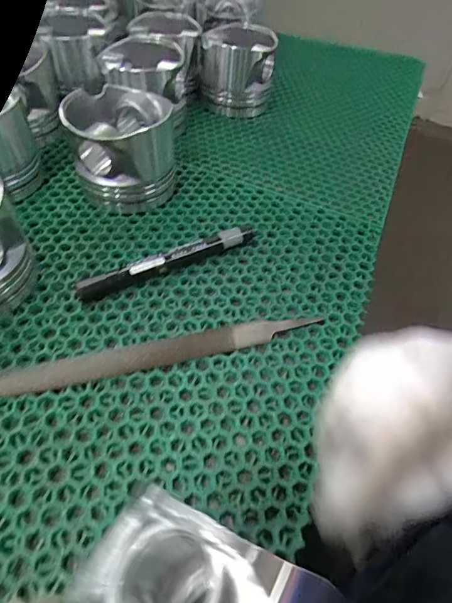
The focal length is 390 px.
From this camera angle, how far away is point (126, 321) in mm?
277

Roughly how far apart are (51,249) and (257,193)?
0.19 meters

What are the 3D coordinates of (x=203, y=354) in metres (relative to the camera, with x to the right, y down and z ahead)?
(-0.015, 0.036, 0.267)

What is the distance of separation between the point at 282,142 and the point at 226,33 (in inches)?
5.81

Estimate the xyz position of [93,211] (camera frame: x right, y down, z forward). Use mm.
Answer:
(-117, -79, 345)

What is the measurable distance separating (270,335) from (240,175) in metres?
0.20

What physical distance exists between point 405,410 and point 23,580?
0.629ft

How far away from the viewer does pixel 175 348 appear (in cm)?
26.6

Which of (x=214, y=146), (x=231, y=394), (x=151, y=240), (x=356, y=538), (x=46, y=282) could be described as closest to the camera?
(x=356, y=538)

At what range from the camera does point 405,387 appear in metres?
0.17

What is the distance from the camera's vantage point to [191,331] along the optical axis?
10.97 inches

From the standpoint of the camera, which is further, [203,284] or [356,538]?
[203,284]

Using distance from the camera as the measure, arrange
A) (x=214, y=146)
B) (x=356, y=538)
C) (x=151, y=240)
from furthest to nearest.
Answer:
(x=214, y=146)
(x=151, y=240)
(x=356, y=538)

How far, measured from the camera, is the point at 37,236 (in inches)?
12.69

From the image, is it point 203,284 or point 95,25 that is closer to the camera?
point 203,284

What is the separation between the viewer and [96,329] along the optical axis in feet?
0.89

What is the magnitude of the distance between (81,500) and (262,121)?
17.12 inches

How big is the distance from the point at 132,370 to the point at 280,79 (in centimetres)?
46.5

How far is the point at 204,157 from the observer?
1.365 feet

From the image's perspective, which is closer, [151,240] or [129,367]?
[129,367]

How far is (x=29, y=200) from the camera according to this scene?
13.77 inches

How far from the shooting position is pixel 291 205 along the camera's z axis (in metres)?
0.37

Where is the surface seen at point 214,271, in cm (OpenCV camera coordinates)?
(-0.9, -2.4, 31.1)
